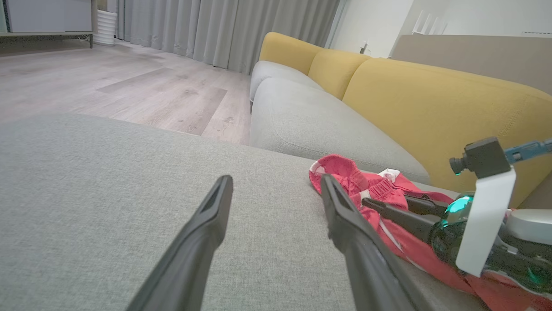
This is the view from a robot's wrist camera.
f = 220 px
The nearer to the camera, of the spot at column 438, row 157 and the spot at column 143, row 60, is the spot at column 438, row 157.
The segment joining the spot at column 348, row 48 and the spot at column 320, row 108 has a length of 1.98 metres.
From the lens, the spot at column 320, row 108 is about 0.92 metres away.
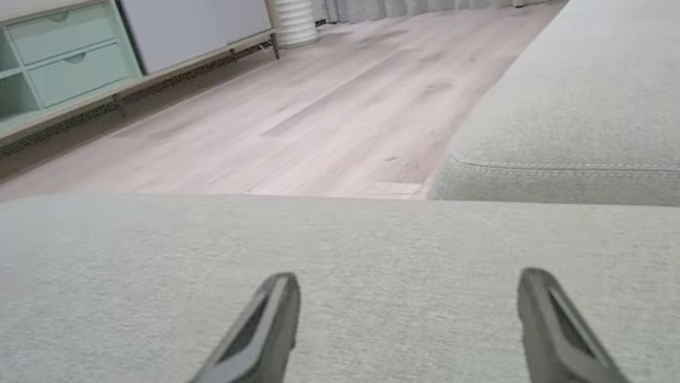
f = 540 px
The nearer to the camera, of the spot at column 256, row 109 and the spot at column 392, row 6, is the spot at column 256, row 109.
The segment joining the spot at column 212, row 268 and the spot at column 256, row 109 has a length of 1.95 metres.
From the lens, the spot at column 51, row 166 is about 2.03 metres away.
